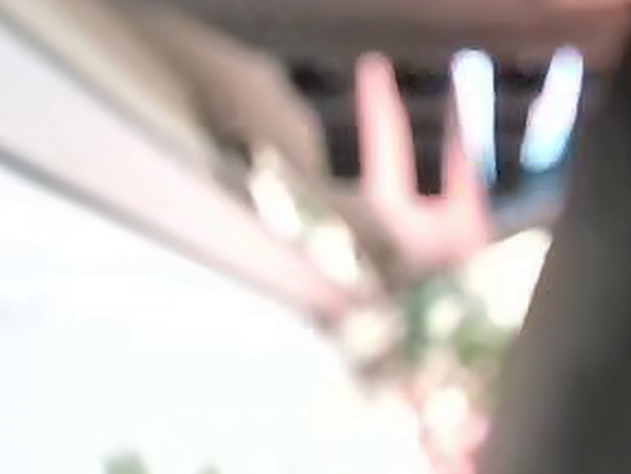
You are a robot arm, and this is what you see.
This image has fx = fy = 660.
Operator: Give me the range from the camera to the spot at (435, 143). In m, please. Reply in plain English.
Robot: From the viewpoint of this photo, the spot at (435, 143) is 0.128m away.
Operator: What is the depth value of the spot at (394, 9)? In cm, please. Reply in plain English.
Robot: The spot at (394, 9) sits 6.8cm from the camera.
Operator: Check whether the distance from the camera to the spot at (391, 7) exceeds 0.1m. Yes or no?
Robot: no
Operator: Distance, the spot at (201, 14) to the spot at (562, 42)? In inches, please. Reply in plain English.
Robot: A straight line from the spot at (201, 14) to the spot at (562, 42) would be 1.4in long.
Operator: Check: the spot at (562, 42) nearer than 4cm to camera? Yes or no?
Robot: no
